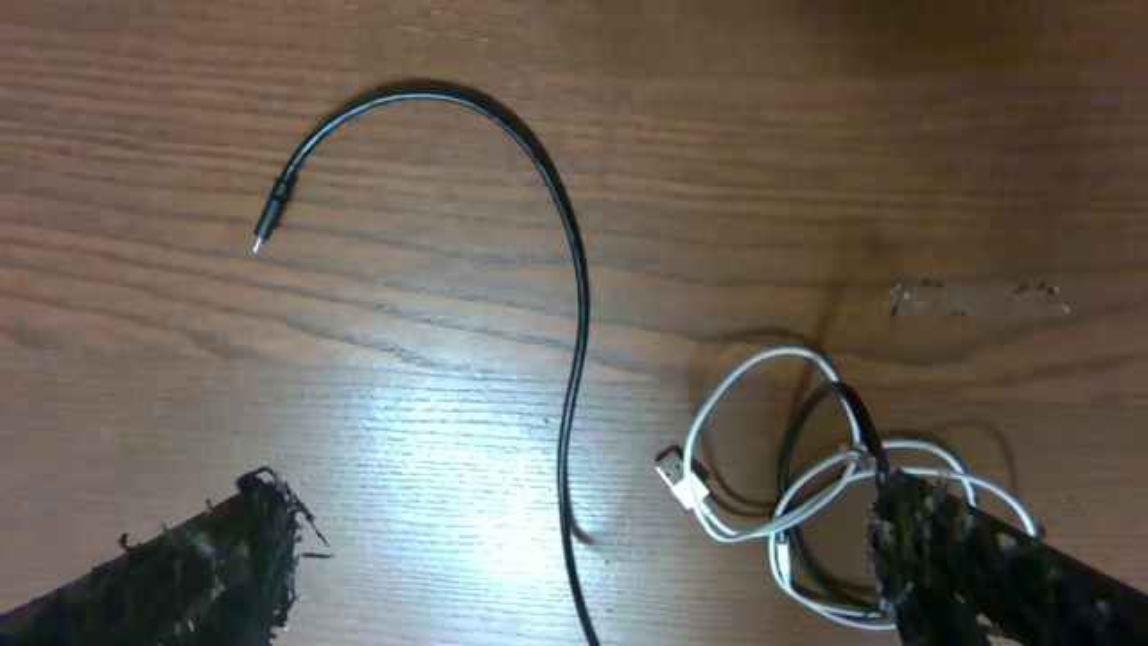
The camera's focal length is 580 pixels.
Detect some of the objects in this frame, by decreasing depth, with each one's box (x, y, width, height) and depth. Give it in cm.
1. black cable: [777, 382, 111, 235], 29.4 cm
2. white usb cable: [655, 346, 382, 284], 27.3 cm

